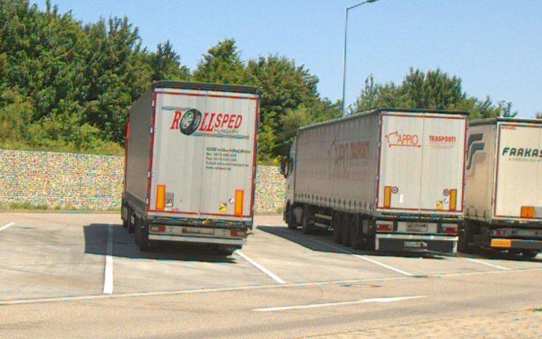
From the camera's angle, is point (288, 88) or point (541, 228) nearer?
point (541, 228)

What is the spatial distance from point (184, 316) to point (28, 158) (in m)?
38.0

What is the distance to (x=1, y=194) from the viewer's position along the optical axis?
164 feet

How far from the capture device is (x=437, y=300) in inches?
742

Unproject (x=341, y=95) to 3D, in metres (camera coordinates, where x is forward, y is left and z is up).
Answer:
(70.32, -4.26, 4.28)

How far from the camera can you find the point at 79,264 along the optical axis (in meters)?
23.9

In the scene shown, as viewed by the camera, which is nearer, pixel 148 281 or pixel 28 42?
pixel 148 281

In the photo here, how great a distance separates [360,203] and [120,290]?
52.8ft

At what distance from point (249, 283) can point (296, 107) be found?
168 ft

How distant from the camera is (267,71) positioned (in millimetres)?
73626

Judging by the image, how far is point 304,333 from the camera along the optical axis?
13.1 metres

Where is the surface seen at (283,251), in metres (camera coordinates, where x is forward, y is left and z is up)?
(31.76, -0.35, -2.18)

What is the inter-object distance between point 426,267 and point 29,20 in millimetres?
33845

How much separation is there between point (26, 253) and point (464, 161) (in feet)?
44.2

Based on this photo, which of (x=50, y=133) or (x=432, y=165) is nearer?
(x=432, y=165)

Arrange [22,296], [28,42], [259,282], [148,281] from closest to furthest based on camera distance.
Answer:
[22,296] → [148,281] → [259,282] → [28,42]

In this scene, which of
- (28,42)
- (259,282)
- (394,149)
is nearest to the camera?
(259,282)

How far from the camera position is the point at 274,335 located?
1278 cm

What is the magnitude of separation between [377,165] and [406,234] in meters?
2.17

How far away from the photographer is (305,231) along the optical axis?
43.9 metres

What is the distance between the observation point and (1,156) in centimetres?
5019

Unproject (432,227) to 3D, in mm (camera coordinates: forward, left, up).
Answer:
(33128, -4562, -1573)

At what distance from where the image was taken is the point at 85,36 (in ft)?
196
